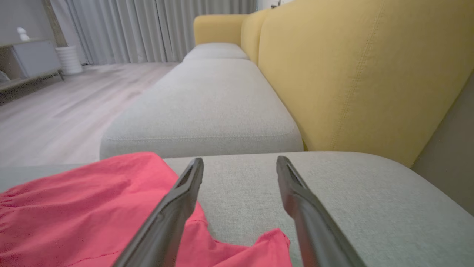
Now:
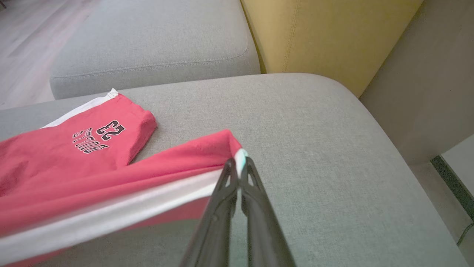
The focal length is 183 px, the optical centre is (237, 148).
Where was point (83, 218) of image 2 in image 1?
out of view
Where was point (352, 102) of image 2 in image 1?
[429, 184]
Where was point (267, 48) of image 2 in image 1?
[310, 128]
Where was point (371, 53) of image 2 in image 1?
[416, 137]
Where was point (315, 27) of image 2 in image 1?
[366, 113]
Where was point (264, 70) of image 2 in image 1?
[306, 147]
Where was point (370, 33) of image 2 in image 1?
[416, 119]
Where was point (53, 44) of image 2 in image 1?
[97, 112]
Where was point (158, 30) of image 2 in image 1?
[213, 108]
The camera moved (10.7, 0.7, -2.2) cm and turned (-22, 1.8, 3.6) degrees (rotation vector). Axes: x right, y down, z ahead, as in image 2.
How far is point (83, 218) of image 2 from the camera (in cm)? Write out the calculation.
In image 1: out of view, so can't triangulate
Depth by eye ~ 14.3 cm
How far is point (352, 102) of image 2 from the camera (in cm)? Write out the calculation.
In image 1: (429, 184)
Lens distortion: too large to triangulate
Depth by eye ~ 32.1 cm
